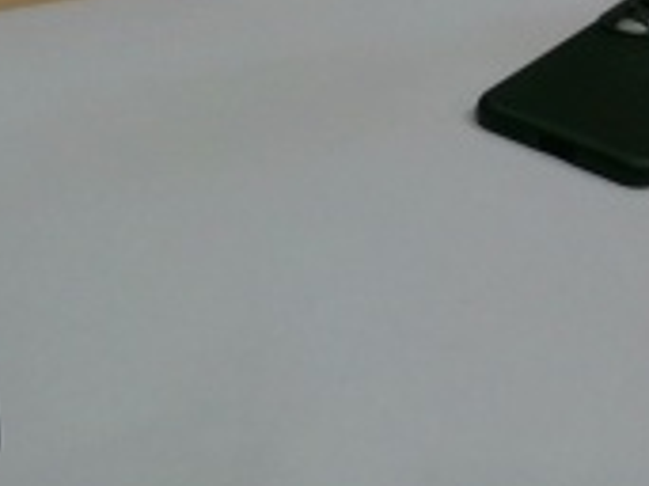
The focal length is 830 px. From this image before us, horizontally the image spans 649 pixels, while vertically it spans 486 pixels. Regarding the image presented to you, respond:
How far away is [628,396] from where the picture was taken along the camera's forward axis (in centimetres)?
21.8

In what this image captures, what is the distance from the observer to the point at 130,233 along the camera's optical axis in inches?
10.28

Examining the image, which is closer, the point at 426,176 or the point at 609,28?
the point at 426,176

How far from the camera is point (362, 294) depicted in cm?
24.4

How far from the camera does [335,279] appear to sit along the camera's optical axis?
0.819ft

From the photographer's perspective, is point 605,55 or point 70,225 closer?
point 70,225

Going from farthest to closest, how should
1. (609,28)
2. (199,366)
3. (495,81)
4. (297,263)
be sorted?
(609,28), (495,81), (297,263), (199,366)

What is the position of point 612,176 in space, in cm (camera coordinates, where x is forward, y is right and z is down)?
(30.1, 10.5, -2.4)

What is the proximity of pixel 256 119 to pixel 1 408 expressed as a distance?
16.0cm

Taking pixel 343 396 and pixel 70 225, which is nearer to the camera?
pixel 343 396

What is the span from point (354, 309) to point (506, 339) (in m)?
0.04

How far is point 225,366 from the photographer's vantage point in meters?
0.22

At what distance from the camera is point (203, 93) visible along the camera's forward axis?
1.111 ft

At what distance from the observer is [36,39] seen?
0.37 metres

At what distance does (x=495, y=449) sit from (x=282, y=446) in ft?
0.17

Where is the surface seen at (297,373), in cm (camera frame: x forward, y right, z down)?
(21.8, -0.7, 3.5)

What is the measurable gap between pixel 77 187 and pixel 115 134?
3.7 centimetres

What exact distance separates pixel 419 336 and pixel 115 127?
0.15 meters

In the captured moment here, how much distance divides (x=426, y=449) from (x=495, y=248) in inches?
3.43

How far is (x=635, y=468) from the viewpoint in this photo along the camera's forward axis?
0.20m

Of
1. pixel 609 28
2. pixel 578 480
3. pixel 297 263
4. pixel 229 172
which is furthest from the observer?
pixel 609 28

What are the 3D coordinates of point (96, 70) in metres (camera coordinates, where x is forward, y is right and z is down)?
(0.350, -0.096, -0.073)

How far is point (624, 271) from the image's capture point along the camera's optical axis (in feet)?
0.85
